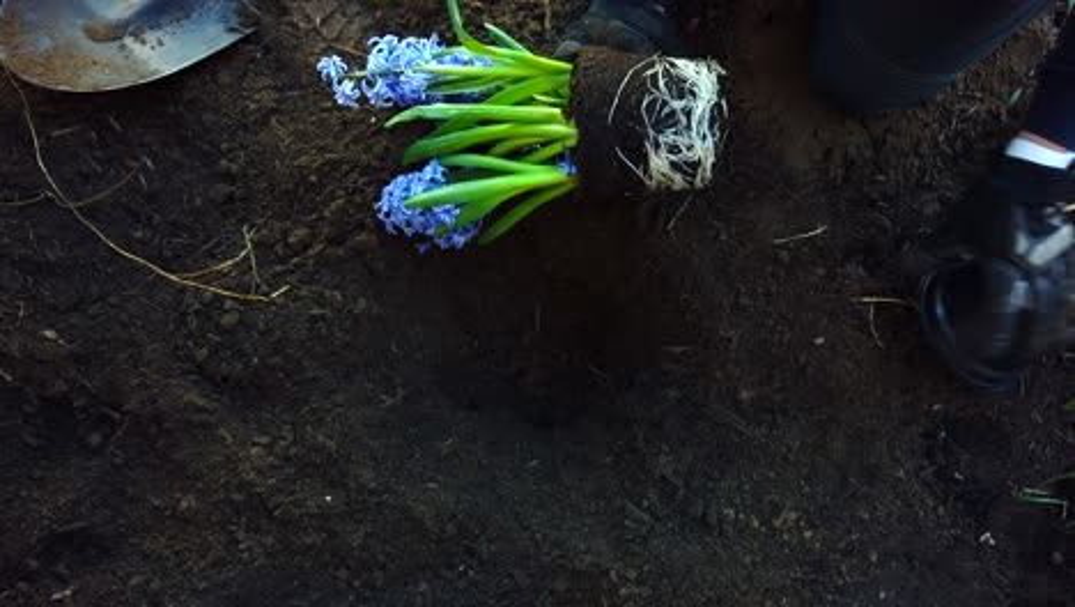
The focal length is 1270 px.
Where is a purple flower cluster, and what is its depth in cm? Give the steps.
Position in the image: (393, 72)
Edge pixels: (327, 81), (485, 58)
Size in the image = sqrt((485 - 327)^2 + (81 - 58)^2) = 160 px
Actual size: about 11.0 cm
Distance = focal length * actual size / size in the image = 1270 * 11.0 / 160 = 87.3 cm
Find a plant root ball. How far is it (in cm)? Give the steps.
Position in the image: (646, 123)
Edge pixels: (575, 120), (724, 125)
Size in the image = sqrt((724 - 575)^2 + (125 - 120)^2) = 149 px
Actual size: about 9.5 cm
Distance = focal length * actual size / size in the image = 1270 * 9.5 / 149 = 81.0 cm
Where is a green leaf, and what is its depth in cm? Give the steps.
Position in the image: (481, 113)
Edge pixels: (389, 120), (561, 113)
Size in the image = sqrt((561 - 389)^2 + (120 - 113)^2) = 172 px
Actual size: about 11.5 cm
Distance = focal length * actual size / size in the image = 1270 * 11.5 / 172 = 84.9 cm
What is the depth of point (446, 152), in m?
0.868
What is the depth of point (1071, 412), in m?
0.931
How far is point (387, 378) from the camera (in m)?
0.887
